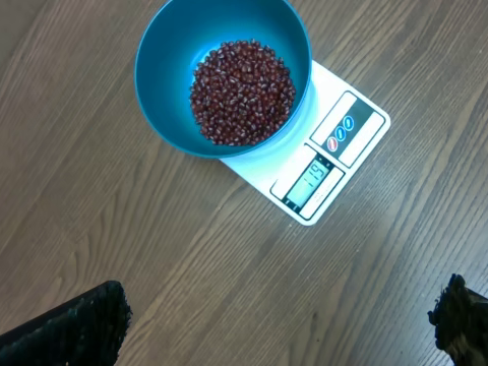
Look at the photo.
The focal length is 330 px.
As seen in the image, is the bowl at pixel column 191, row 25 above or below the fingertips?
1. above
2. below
1
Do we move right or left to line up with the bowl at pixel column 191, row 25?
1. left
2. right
1
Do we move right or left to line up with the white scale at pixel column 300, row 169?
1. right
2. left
1
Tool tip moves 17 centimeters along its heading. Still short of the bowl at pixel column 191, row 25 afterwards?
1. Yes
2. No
1
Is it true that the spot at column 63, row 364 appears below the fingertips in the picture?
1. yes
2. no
1
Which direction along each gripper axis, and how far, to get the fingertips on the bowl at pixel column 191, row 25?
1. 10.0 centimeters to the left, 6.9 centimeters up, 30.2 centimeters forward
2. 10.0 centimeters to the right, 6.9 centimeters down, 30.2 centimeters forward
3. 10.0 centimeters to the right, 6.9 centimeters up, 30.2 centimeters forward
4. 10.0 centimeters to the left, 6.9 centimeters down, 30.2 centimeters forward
1
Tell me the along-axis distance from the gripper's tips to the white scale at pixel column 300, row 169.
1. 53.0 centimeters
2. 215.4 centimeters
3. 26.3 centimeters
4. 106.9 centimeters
3
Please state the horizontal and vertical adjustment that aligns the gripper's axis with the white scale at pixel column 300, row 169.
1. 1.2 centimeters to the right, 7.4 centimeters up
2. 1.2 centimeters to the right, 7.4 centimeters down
2
